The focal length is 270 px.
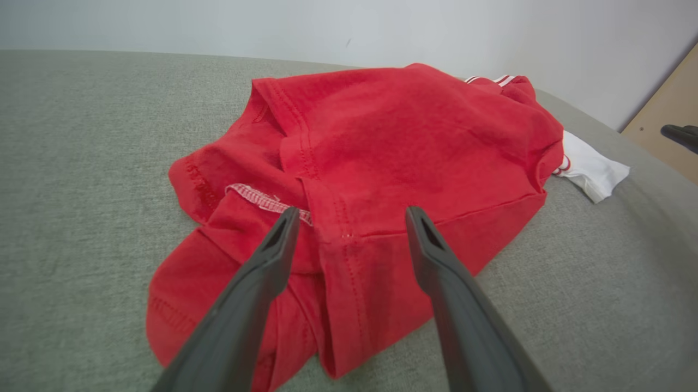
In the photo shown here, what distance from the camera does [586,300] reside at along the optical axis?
0.515 ft

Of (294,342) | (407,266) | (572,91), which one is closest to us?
(294,342)

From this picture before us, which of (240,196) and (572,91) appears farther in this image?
(572,91)

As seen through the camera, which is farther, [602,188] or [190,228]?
[602,188]

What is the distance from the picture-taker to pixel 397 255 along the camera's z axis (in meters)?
0.125

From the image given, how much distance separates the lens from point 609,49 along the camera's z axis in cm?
69.7

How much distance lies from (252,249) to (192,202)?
1.66 inches

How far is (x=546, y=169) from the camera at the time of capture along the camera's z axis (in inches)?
8.44

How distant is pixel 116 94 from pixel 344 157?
0.198 m

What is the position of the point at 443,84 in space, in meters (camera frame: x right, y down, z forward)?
(0.070, -0.074, 0.189)

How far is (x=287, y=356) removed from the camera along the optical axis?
10.2 centimetres

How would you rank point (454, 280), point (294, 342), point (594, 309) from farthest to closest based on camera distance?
point (594, 309), point (294, 342), point (454, 280)

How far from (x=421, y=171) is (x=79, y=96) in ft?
0.866

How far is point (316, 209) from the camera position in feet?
0.380

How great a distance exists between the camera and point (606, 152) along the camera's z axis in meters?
0.312

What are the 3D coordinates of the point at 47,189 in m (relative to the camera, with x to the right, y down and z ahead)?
(-0.159, 0.000, 0.135)

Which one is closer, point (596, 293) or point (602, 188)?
point (596, 293)

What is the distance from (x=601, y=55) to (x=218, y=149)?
1031 mm

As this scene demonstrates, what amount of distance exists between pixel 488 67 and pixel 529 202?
59.0 cm

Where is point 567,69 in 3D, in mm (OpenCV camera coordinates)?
(612, -327, 705)

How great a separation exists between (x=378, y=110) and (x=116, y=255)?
15.6 cm

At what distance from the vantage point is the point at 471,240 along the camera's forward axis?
0.159 m

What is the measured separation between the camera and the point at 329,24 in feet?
1.581
